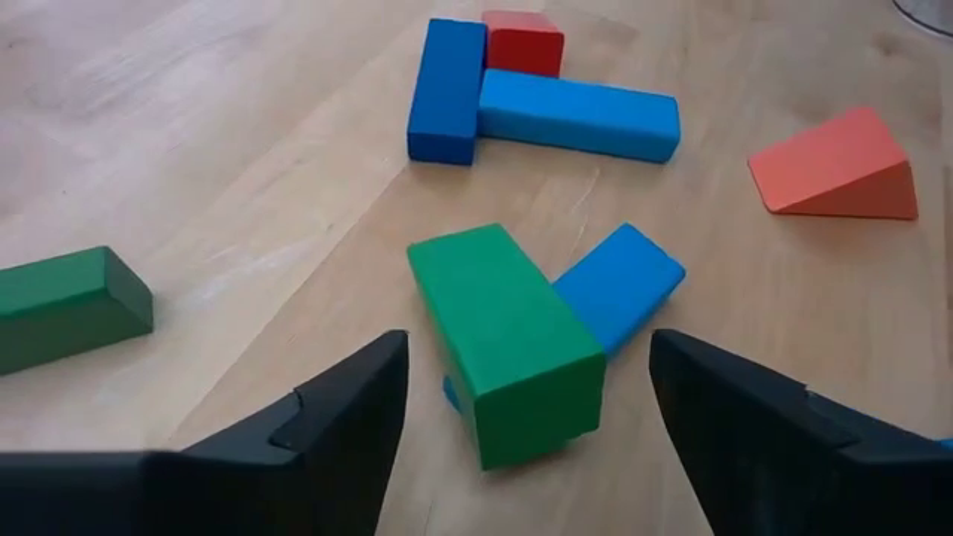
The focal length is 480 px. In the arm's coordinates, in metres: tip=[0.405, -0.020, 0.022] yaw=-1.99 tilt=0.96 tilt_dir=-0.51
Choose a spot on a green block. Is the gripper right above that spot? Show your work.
Green block: at (507, 343)
Going straight down, the gripper lands at: (524, 356)
Error right in the picture ≈ -0.005 m
Error up in the picture ≈ 0.001 m
Picture right, in the arm's axes = (cos(yaw), sin(yaw)) = (cos(-1.99), sin(-1.99)) = (-0.407, -0.913)
Picture up, in the arm's axes = (-sin(yaw), cos(yaw)) = (0.913, -0.407)
Move = error right · picture right + error up · picture up = -0.005 · (-0.407, -0.913) + 0.001 · (0.913, -0.407) = (0.003, 0.004) m
Target = tip + move = (0.405, -0.020) + (0.003, 0.004) = (0.408, -0.016) m
Length of the move = √(0.003² + 0.004²) = 0.005 m
Lined up (within 0.02 m)? 0.005 < 0.02, so yes
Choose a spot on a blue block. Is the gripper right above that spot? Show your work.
Blue block: at (617, 283)
Going straight down, the gripper lands at: (524, 356)
Error right in the picture ≈ 0.031 m
Error up in the picture ≈ 0.030 m
Picture right, in the arm's axes = (cos(yaw), sin(yaw)) = (cos(-1.99), sin(-1.99)) = (-0.407, -0.913)
Picture up, in the arm's axes = (-sin(yaw), cos(yaw)) = (0.913, -0.407)
Move = error right · picture right + error up · picture up = 0.031 · (-0.407, -0.913) + 0.030 · (0.913, -0.407) = (0.015, -0.041) m
Target = tip + move = (0.405, -0.020) + (0.015, -0.041) = (0.420, -0.061) m
Length of the move = √(0.015² + (-0.041)²) = 0.044 m
Lined up (within 0.02 m)? 0.044 ≥ 0.02, so no
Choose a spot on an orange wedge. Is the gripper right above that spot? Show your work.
Orange wedge: at (837, 164)
Going straight down, the gripper lands at: (524, 356)
Error right in the picture ≈ 0.118 m
Error up in the picture ≈ 0.082 m
Picture right, in the arm's axes = (cos(yaw), sin(yaw)) = (cos(-1.99), sin(-1.99)) = (-0.407, -0.913)
Picture up, in the arm's axes = (-sin(yaw), cos(yaw)) = (0.913, -0.407)
Move = error right · picture right + error up · picture up = 0.118 · (-0.407, -0.913) + 0.082 · (0.913, -0.407) = (0.027, -0.141) m
Target = tip + move = (0.405, -0.020) + (0.027, -0.141) = (0.432, -0.161) m
Length of the move = √(0.027² + (-0.141)²) = 0.144 m
Lined up (within 0.02 m)? 0.144 ≥ 0.02, so no
